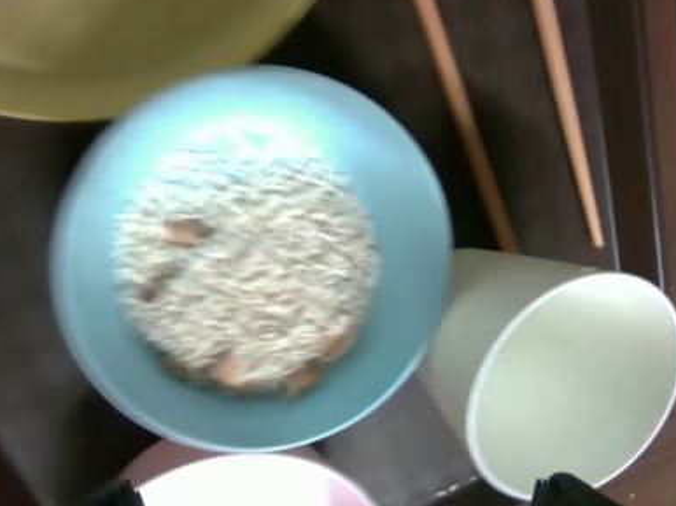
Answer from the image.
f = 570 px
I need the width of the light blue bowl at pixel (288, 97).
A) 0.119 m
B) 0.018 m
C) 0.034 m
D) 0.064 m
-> A
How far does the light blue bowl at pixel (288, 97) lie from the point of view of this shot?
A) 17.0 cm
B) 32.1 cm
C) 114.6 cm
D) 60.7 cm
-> A
